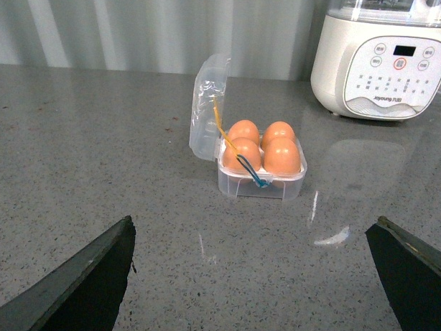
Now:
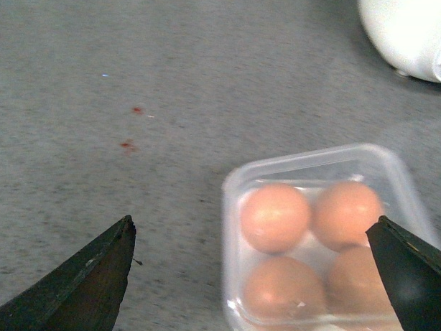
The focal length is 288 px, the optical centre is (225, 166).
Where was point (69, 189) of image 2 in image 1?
[137, 145]
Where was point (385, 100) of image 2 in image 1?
[322, 124]
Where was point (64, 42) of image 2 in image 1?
[135, 95]
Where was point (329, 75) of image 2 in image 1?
[290, 113]
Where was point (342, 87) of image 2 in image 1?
[297, 118]
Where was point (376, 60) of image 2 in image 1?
[321, 109]
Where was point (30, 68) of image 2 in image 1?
[116, 104]
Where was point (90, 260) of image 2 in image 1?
on the gripper
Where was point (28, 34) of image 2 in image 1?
[114, 92]
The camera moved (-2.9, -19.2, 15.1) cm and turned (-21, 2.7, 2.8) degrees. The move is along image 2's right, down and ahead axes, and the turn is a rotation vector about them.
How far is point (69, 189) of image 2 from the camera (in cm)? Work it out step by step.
Same point in image 1: (137, 145)
Lens distortion: small
Corrected for the turn = (137, 145) rotated by (21, -2.7, -2.8) degrees = (108, 35)
Disparity in y = 35 - 189 = -154 px
Pixels from centre = 35 - 166 = -131 px
Depth = (focal length * move down - pixels from centre * move ahead) / disparity = (288 * (-19.2) - (-131) * 15.1) / (-154) = (-5529.6 - (-1978.1)) / (-154) = -3551.5 / (-154) = 23.1 cm
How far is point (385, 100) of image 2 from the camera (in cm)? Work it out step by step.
Same point in image 1: (322, 124)
Lens distortion: small
Corrected for the turn = (322, 124) rotated by (21, -2.7, -2.8) degrees = (314, 1)
Disparity in y = 1 - 100 = -99 px
Pixels from centre = 1 - 166 = -165 px
Depth = (focal length * move down - pixels from centre * move ahead) / disparity = (288 * (-19.2) - (-165) * 15.1) / (-99) = (-5529.6 - (-2491.5)) / (-99) = -3038.1 / (-99) = 30.7 cm
